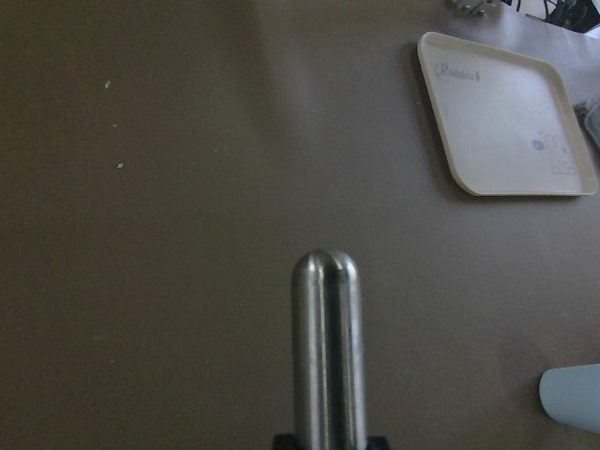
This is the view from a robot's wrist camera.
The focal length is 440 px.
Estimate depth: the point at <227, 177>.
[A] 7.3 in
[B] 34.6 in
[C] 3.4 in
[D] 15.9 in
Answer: [D] 15.9 in
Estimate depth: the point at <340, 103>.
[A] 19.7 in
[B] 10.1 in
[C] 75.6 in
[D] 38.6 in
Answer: [A] 19.7 in
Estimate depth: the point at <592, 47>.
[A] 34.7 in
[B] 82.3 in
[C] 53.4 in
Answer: [A] 34.7 in
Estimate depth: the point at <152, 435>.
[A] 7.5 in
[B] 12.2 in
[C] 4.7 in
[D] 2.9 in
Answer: [B] 12.2 in
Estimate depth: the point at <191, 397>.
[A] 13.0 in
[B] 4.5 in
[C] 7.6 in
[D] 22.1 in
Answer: [A] 13.0 in
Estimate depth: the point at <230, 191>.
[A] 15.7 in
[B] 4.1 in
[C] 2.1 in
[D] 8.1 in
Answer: [A] 15.7 in
